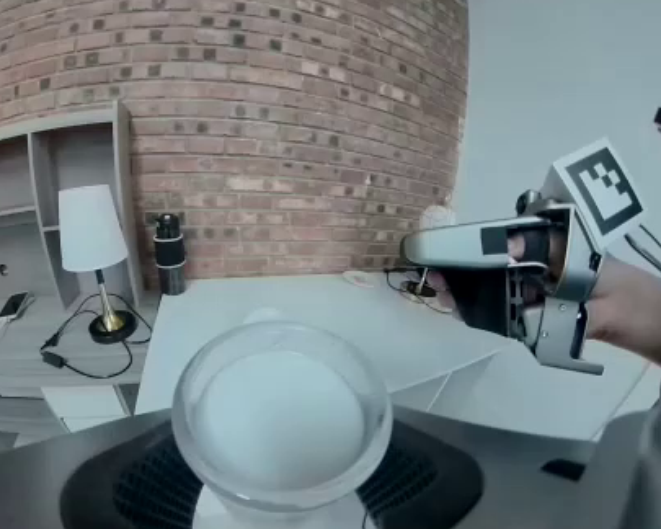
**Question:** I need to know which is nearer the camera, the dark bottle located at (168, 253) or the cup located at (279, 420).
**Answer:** Looks like the cup.

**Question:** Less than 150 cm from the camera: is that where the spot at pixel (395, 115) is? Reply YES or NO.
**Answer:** YES

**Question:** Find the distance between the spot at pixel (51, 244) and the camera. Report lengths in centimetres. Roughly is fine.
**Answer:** It's about 42 cm away.

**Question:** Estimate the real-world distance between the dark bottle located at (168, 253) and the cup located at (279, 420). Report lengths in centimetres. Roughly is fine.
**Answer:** Close to 71 cm.

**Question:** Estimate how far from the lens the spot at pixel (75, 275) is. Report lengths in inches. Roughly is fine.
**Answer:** Close to 22 in.

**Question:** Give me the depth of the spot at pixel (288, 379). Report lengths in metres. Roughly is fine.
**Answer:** The camera is 0.07 m from the spot at pixel (288, 379).

